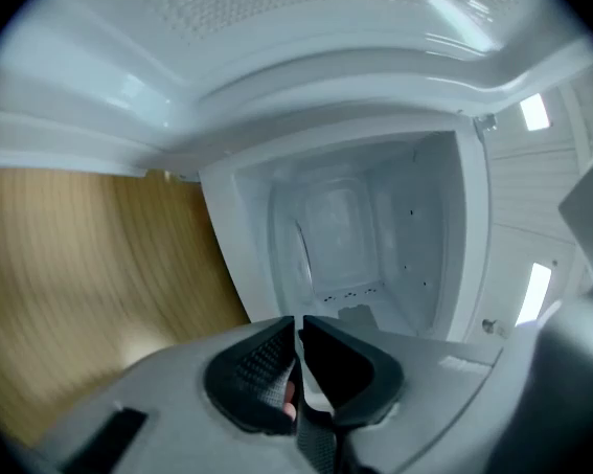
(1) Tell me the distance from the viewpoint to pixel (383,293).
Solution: 334 mm
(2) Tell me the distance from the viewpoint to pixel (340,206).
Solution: 354 mm
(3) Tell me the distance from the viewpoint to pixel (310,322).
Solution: 96 mm
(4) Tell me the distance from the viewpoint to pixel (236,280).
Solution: 111 mm
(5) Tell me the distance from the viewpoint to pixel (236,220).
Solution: 102 mm
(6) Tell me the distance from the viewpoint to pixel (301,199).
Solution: 348 mm
